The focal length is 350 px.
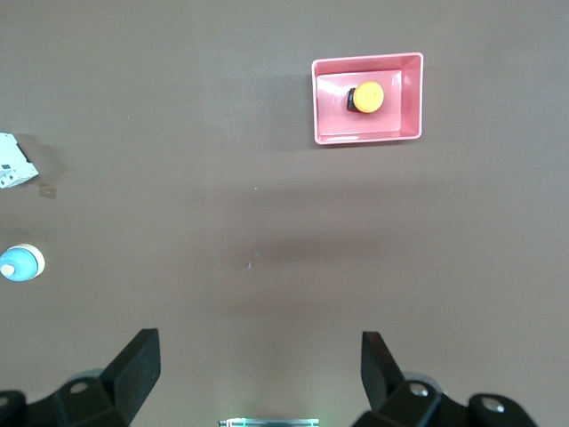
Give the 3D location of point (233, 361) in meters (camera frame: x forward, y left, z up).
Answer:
(0.634, 0.099, -0.271)

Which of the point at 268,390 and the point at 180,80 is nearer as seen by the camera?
the point at 180,80

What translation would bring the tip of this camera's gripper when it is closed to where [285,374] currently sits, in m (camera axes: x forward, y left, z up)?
(0.472, -0.009, -0.236)

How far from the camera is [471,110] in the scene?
0.519m

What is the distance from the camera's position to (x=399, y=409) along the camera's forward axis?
95 millimetres

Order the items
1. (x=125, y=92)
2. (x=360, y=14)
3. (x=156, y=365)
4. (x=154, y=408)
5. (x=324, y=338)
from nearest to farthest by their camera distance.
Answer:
1. (x=156, y=365)
2. (x=360, y=14)
3. (x=125, y=92)
4. (x=324, y=338)
5. (x=154, y=408)

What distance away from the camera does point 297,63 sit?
20.13 inches

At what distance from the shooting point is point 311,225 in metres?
0.569

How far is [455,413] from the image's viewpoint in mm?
100

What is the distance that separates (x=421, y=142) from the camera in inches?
20.95

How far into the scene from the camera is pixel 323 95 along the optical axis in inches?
20.48

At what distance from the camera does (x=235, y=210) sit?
567 mm

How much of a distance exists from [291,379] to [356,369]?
0.399ft

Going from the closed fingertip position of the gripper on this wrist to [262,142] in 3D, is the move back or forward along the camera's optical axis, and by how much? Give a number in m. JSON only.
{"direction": "forward", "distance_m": 0.376}

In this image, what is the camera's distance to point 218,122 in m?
0.535

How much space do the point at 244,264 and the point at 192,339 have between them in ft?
0.582

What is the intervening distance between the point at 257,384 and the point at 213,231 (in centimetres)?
30.6

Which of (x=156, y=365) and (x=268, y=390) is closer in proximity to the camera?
(x=156, y=365)

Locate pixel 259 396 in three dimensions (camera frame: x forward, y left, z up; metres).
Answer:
(0.649, 0.052, -0.344)

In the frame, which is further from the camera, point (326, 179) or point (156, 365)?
point (326, 179)

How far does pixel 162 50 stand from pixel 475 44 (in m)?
0.462

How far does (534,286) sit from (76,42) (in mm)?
837

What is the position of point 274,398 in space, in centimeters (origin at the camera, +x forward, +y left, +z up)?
(64.9, 2.4, -34.9)

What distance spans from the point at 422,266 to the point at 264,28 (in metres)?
0.453

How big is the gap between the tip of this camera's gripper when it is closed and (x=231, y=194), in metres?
0.415

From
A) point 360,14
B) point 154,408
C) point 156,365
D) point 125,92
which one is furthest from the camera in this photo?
point 154,408

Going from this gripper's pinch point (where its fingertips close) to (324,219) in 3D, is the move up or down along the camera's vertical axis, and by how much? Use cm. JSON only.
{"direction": "up", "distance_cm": 5.3}
